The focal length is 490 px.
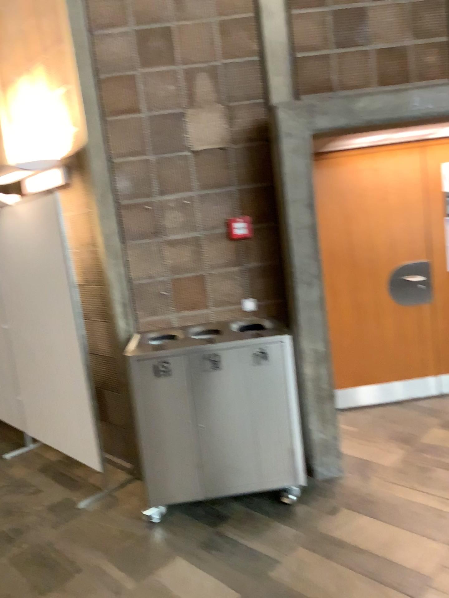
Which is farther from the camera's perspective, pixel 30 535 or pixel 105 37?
pixel 105 37

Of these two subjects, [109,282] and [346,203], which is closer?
[109,282]

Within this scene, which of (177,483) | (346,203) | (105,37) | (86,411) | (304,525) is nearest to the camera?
(304,525)

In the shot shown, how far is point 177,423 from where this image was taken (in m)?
2.72

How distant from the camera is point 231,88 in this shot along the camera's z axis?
10.1ft

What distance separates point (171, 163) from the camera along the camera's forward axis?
311 centimetres

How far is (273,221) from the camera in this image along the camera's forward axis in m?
3.20

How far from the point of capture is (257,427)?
9.07 ft

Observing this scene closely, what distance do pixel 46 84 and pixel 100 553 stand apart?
2.81 m

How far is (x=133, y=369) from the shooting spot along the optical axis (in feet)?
8.71

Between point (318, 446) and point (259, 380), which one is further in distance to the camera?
point (318, 446)

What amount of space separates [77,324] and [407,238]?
8.67 ft

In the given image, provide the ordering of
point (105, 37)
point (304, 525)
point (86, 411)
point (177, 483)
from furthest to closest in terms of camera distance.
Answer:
point (86, 411)
point (105, 37)
point (177, 483)
point (304, 525)

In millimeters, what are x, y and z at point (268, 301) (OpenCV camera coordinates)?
(300, 59, 3256)

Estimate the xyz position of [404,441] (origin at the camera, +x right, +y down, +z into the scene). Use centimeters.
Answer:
(122, 101, 333)

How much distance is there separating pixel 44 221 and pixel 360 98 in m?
2.03

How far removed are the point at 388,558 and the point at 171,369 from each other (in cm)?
138

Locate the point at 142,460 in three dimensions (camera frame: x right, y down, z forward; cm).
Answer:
(-45, 93, 273)

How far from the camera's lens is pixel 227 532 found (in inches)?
102

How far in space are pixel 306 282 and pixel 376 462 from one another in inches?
48.6

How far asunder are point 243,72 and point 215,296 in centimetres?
142

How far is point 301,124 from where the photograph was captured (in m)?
2.82

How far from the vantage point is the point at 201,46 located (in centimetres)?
303
